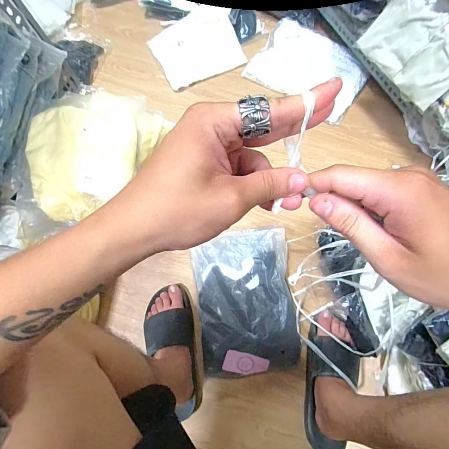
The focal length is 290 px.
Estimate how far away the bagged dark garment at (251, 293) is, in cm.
66.2
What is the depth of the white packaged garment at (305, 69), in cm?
83.3
